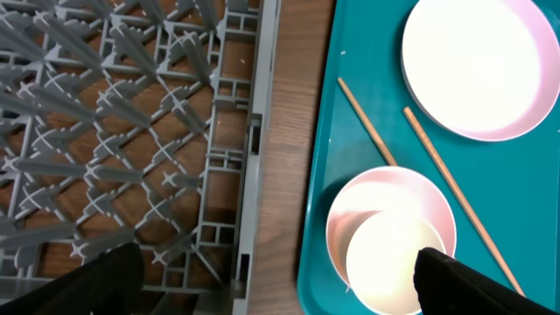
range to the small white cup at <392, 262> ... 8.4 inches.
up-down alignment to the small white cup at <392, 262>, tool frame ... Down by 3.6 inches.
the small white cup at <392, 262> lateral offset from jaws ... Right by 3.3 inches.
